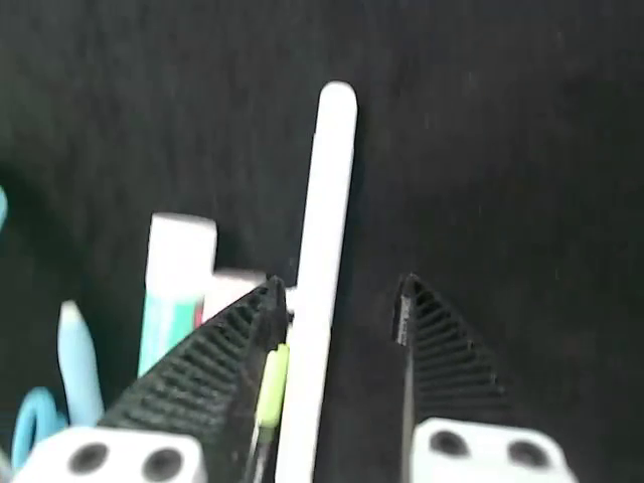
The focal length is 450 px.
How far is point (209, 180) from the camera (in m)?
0.16
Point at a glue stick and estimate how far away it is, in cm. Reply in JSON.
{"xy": [182, 246], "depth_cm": 14.3}
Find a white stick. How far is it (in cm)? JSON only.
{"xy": [332, 156], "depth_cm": 14.4}
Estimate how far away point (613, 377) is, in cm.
14.8
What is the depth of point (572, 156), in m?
0.14
